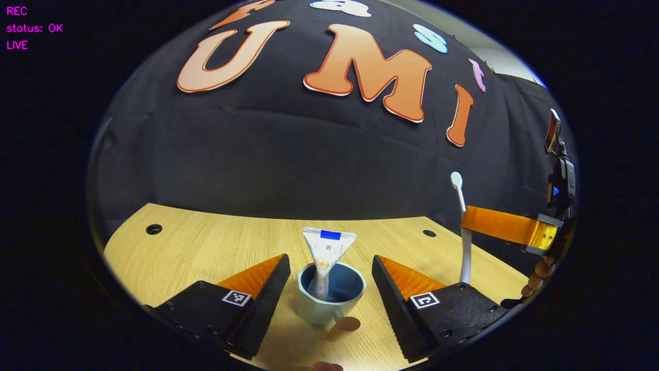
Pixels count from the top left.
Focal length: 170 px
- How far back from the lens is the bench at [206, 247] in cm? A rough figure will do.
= 28
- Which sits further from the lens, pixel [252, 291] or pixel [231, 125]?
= pixel [231, 125]
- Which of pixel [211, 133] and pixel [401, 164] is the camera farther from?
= pixel [401, 164]
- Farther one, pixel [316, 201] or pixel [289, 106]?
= pixel [316, 201]
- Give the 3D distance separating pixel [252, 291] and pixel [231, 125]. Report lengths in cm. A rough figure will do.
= 41
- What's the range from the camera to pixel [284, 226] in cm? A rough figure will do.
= 47
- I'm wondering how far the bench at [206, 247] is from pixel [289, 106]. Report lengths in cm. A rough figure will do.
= 44
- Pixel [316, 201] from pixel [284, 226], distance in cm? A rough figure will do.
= 13
